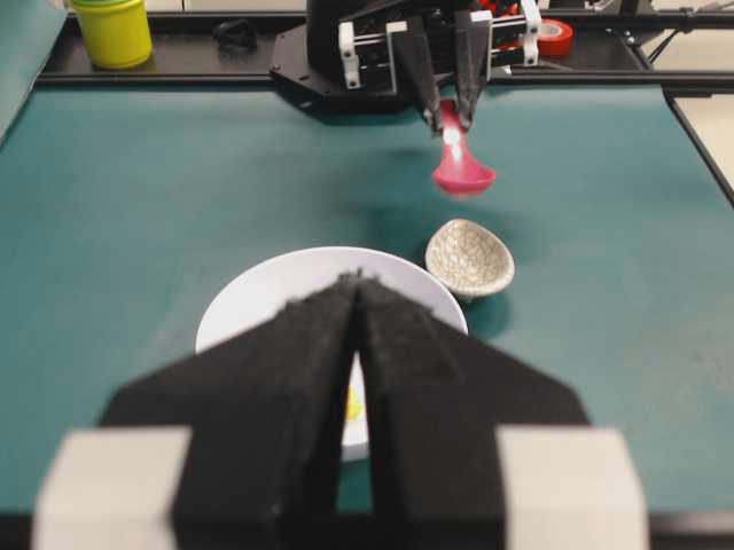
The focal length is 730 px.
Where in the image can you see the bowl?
[264, 309]

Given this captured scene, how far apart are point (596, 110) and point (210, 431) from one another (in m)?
0.676

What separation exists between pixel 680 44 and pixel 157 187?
64.4 centimetres

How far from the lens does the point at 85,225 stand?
1.780 feet

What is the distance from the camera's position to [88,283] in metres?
0.495

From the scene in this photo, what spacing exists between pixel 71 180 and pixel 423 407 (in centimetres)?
58.3

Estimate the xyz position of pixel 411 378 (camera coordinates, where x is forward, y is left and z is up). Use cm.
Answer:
(6.5, -0.5, -1.0)

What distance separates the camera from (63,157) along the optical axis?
61.2 cm

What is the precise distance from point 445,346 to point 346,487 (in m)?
0.320

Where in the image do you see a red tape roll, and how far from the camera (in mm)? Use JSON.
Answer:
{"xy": [559, 34], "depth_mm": 763}

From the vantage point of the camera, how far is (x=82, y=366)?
1.446ft

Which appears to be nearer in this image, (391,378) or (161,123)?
(391,378)

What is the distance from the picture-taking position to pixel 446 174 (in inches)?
18.70

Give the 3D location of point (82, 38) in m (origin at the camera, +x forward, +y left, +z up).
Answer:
(0.783, 0.293, 0.250)

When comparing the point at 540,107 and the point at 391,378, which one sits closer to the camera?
the point at 391,378

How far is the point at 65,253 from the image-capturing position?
51.9 cm

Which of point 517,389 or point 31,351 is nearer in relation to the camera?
point 517,389

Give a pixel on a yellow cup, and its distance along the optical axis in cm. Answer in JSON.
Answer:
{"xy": [112, 29], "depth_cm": 71.0}

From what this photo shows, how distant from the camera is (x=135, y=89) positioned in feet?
2.305

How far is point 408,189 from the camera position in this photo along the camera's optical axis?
0.578 meters
